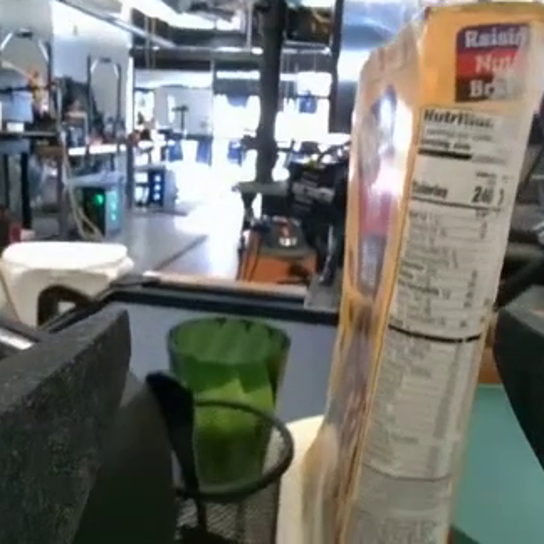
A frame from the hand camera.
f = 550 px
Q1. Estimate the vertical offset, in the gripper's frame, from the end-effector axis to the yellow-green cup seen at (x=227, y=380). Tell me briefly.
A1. It's 15.0 centimetres down.

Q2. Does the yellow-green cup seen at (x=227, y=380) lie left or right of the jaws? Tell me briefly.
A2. Left, no doubt.

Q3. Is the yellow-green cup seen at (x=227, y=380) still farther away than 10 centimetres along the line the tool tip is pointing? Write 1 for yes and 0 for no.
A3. 1

